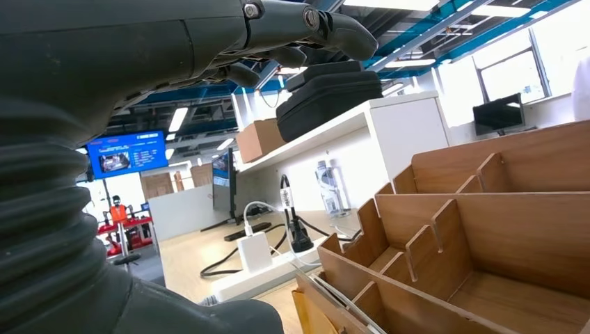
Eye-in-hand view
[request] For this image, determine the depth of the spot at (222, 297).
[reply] roughly 40.6 centimetres
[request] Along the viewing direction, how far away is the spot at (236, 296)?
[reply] roughly 40.9 centimetres
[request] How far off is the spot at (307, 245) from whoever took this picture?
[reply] roughly 46.7 centimetres
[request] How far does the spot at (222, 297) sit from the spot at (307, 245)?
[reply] roughly 14.4 centimetres
